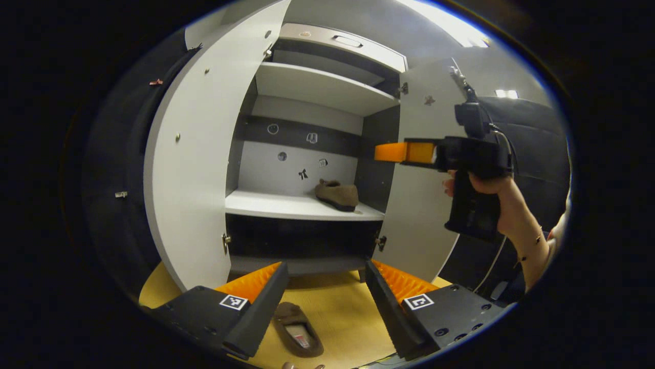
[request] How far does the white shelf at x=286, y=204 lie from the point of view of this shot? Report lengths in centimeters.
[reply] 51.6 centimeters
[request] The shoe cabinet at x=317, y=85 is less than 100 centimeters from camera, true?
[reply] yes
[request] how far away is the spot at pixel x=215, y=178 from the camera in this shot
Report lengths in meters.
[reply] 0.274 meters
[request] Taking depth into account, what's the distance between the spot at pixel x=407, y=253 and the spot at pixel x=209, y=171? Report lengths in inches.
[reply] 20.5 inches
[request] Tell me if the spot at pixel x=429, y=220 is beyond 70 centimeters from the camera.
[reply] no
